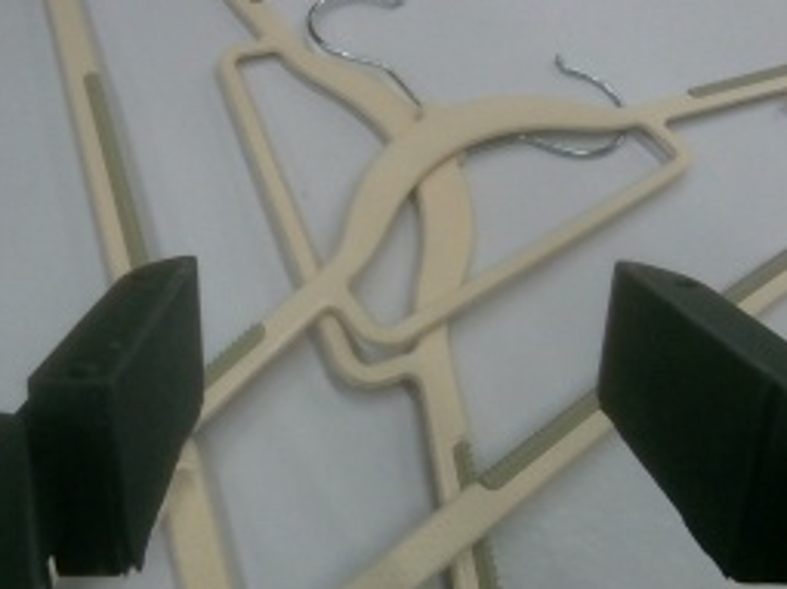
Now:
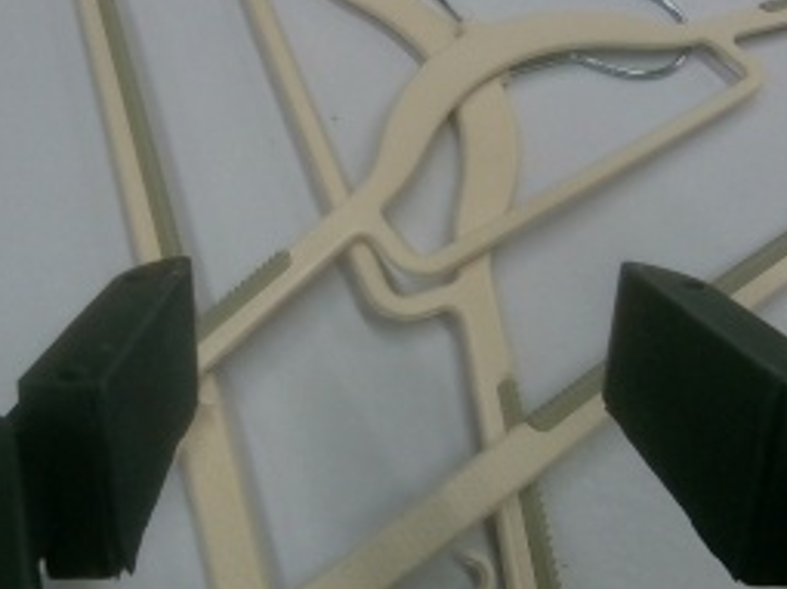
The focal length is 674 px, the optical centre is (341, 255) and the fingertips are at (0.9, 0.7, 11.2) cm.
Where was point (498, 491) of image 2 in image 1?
[453, 545]
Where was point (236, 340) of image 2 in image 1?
[216, 407]
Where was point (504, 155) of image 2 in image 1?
[460, 231]
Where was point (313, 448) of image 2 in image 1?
[285, 508]
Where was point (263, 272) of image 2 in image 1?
[240, 344]
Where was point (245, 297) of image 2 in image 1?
[223, 367]
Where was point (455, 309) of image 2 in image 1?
[415, 377]
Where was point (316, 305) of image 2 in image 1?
[289, 374]
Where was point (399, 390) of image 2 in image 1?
[364, 454]
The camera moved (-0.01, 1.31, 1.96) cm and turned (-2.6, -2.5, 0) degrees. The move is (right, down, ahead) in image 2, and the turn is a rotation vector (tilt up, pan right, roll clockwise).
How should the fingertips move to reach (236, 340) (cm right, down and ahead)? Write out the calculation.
Match in image 1: (216, 407)
Lens distortion: small
Corrected for the turn = (216, 407) rotated by (2.6, 2.5, 0) degrees = (247, 374)
Parallax in y = 374 - 340 = 34 px
Pixels from centre = 374 - 255 = 119 px
Depth = (focal length * move down - pixels from centre * move ahead) / parallax = (674 * 1.31 - 119 * 1.96) / 34 = (882.94 - 233.24) / 34 = 649.7 / 34 = 19.1 cm
Right of the camera = (x - centre x) * depth / focal length = (236 - 341) * 19.1 / 674 = -3.0 cm
Down from the camera = (y - centre y) * depth / focal length = (340 - 255) * 19.1 / 674 = 2.4 cm
From the fingertips = (right, down, depth) - fingertips = (-3.0, 2.4, 19.1) - (0.9, 0.7, 11.2) = (-3.9, 1.7, 7.9) cm
Would closing now pinch that exact spot? no
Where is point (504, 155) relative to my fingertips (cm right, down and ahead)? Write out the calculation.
Match in image 1: (460, 231)
Lens distortion: small
Corrected for the turn = (460, 231) rotated by (2.6, 2.5, 0) degrees = (491, 200)
Parallax in y = 200 - 155 = 45 px
Pixels from centre = 200 - 255 = -55 px
Depth = (focal length * move down - pixels from centre * move ahead) / parallax = (674 * 1.31 - (-55) * 1.96) / 45 = (882.94 - (-107.8)) / 45 = 990.74 / 45 = 22.0 cm
Right of the camera = (x - centre x) * depth / focal length = (504 - 341) * 22.0 / 674 = 5.3 cm
Down from the camera = (y - centre y) * depth / focal length = (155 - 255) * 22.0 / 674 = -3.3 cm
From the fingertips = (right, down, depth) - fingertips = (5.3, -3.3, 22.0) - (0.9, 0.7, 11.2) = (4.4, -4.0, 10.8) cm
Would closing now pinch that exact spot? no
